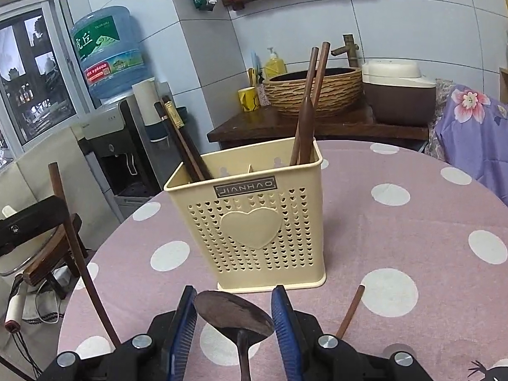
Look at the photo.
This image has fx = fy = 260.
the basket at (254, 222) width across ... 13.1 cm.
